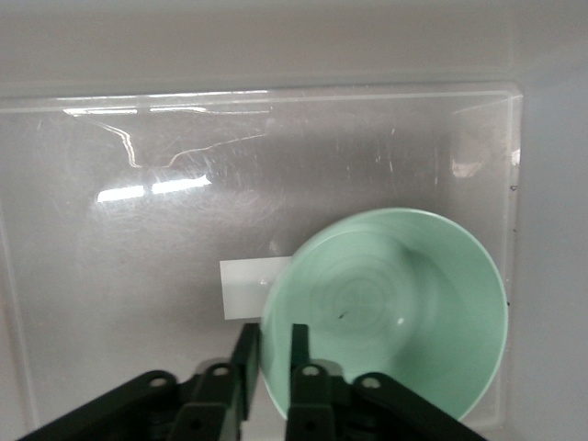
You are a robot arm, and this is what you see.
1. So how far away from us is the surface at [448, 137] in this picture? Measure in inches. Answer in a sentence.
From the viewpoint of this photo, the surface at [448, 137] is 8.0 in away.
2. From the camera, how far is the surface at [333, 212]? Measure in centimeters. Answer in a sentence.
The surface at [333, 212] lies at roughly 20.6 cm from the camera.
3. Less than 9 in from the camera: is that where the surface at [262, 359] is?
yes
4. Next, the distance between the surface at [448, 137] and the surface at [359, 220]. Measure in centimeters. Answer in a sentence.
The vector from the surface at [448, 137] to the surface at [359, 220] has a length of 7.6 cm.
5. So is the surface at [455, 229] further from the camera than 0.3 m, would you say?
no
